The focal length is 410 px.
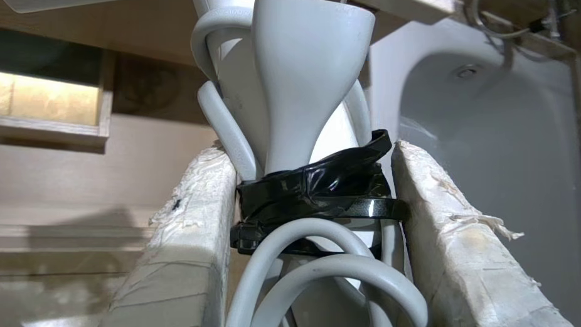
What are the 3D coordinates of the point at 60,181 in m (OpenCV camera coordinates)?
(-0.448, 0.034, 0.769)

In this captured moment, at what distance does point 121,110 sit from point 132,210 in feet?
0.707

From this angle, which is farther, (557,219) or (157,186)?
(557,219)

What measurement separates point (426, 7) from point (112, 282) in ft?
3.133

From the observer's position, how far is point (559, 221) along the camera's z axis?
1221 millimetres

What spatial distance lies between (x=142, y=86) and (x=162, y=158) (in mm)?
164

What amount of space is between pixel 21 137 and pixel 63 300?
450 millimetres

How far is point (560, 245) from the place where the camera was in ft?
3.956

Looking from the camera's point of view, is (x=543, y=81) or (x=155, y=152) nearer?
(x=155, y=152)

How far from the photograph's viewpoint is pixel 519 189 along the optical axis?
3.868ft

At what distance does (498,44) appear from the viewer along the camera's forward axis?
1.110 meters

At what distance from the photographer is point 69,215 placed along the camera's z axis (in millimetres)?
770

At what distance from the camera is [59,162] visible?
77.4 cm

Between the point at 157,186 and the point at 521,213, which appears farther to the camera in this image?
the point at 521,213

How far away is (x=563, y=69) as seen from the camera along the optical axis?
1.286 metres

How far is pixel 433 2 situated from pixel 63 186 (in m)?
0.716

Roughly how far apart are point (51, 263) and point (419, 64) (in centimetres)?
98.0

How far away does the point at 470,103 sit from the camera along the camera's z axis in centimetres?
110.6

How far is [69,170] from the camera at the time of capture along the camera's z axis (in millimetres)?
782

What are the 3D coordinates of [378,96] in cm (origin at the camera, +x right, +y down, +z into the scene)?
(17.3, -13.3, 80.7)

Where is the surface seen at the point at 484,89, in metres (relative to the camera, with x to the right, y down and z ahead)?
(0.530, -0.203, 1.118)
